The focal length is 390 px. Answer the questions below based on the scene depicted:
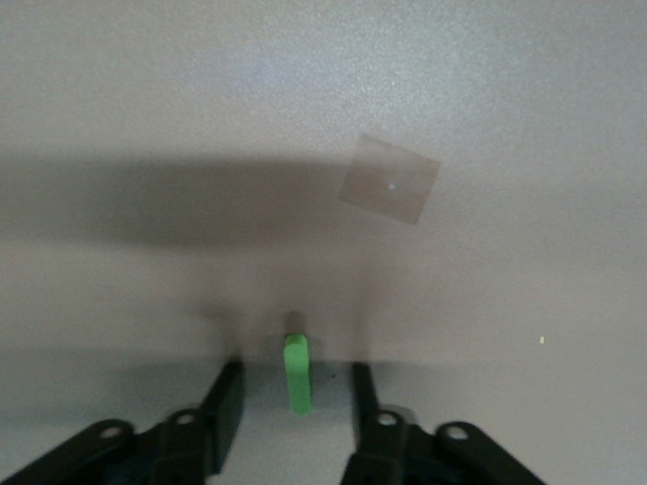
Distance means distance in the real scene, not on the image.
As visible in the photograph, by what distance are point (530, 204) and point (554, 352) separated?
0.209 ft

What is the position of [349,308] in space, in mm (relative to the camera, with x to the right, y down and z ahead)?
(9, 25, 150)

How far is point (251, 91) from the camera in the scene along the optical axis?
0.128 metres

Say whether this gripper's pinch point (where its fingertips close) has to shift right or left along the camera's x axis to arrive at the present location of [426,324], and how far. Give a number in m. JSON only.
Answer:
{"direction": "right", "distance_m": 0.050}

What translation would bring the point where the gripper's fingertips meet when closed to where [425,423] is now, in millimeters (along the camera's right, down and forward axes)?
(53, 17, 2)

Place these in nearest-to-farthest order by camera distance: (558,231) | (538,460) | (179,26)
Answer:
1. (179,26)
2. (558,231)
3. (538,460)

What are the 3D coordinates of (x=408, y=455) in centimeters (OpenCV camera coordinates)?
(2.2, 5.7, 10.5)

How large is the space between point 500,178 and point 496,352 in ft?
0.230

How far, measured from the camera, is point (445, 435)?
10.7cm

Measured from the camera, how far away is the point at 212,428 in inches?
4.75

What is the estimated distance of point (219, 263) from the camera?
5.65 inches

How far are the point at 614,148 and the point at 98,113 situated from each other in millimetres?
178

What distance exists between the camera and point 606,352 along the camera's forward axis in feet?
0.523

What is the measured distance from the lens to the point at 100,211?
0.137 metres

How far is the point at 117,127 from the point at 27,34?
3.7 centimetres

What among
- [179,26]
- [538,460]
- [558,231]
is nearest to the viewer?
[179,26]

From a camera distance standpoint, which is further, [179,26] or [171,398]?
[171,398]

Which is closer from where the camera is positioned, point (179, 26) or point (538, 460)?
point (179, 26)

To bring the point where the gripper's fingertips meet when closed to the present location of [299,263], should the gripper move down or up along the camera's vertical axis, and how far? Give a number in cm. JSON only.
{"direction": "up", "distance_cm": 5.3}

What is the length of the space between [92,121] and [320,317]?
0.344 ft

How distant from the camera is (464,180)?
0.455 feet

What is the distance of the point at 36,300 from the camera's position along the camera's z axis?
0.475ft

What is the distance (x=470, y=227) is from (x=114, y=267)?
0.131 m

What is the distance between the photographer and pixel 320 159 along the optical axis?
13.5cm

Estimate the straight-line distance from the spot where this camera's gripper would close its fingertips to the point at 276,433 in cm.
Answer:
2.3

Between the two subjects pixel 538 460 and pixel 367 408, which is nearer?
pixel 367 408

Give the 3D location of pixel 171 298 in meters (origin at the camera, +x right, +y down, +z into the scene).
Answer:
(-0.058, 0.020, 0.147)
